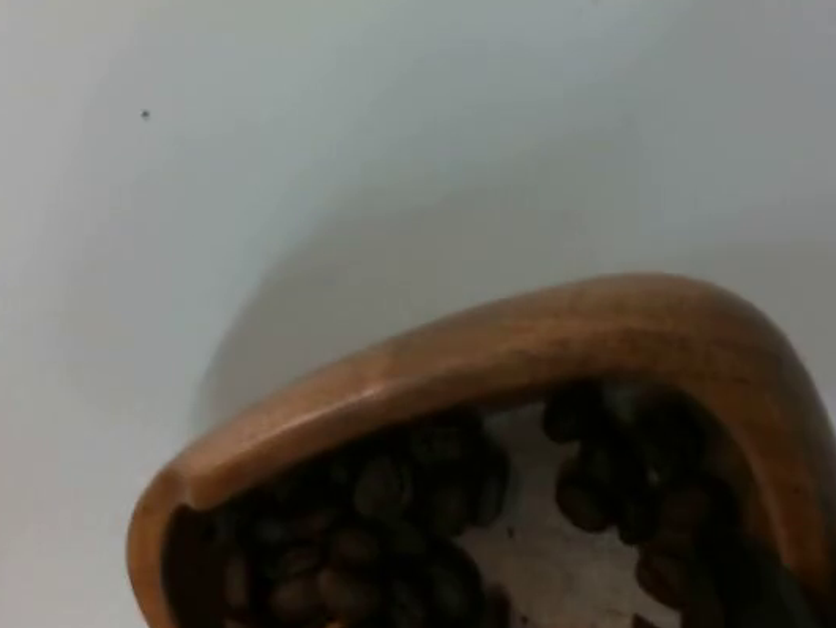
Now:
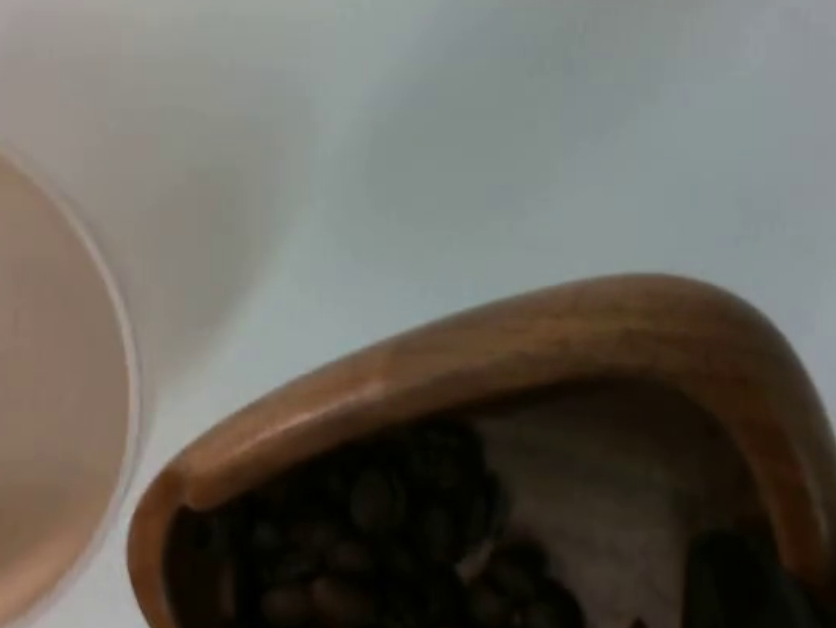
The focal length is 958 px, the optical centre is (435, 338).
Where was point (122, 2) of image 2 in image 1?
out of view
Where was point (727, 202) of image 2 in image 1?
out of view
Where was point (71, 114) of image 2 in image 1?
out of view
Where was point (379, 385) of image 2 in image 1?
moved
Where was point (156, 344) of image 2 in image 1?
out of view
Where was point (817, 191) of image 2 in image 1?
out of view
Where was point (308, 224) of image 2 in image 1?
out of view
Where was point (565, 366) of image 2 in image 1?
on the gripper
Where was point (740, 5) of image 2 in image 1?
out of view
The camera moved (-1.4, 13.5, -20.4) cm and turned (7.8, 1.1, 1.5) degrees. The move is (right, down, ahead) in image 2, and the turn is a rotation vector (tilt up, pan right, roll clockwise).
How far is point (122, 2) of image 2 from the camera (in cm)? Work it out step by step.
In image 1: out of view, so can't triangulate
Depth: about 36.6 cm
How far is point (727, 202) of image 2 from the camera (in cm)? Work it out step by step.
In image 1: out of view, so can't triangulate
Depth: about 36.8 cm
